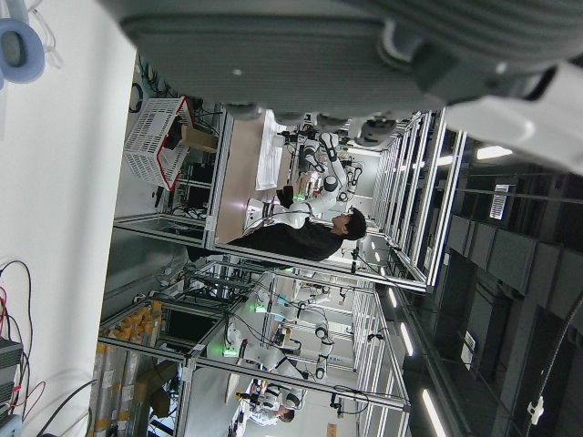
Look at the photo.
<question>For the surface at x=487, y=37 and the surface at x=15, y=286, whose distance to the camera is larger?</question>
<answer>the surface at x=15, y=286</answer>
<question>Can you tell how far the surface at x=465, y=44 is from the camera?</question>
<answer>77 millimeters</answer>
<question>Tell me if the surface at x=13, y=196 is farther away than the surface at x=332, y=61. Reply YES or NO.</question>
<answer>YES</answer>
